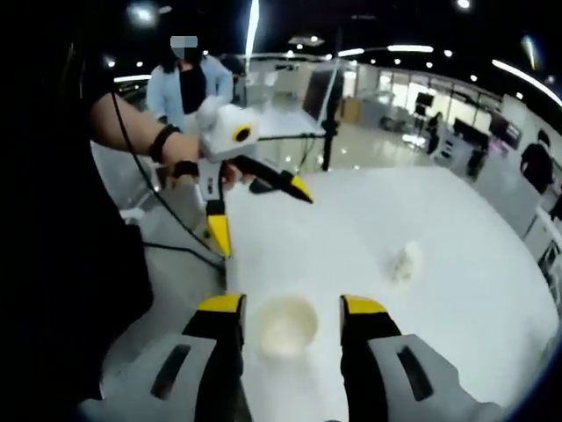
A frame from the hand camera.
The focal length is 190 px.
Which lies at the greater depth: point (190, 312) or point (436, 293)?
Point (436, 293).
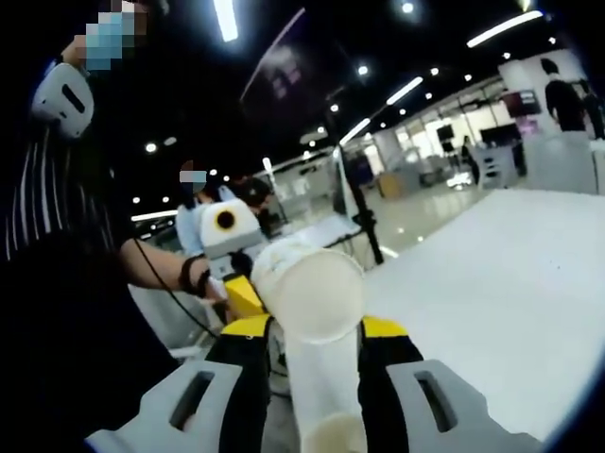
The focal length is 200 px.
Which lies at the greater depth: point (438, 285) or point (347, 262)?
Point (438, 285).
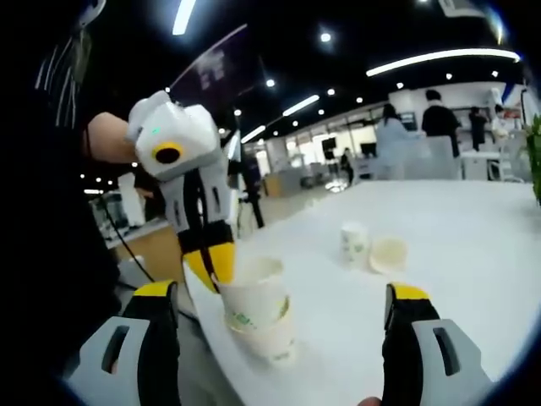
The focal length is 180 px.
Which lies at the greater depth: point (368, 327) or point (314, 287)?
Point (314, 287).
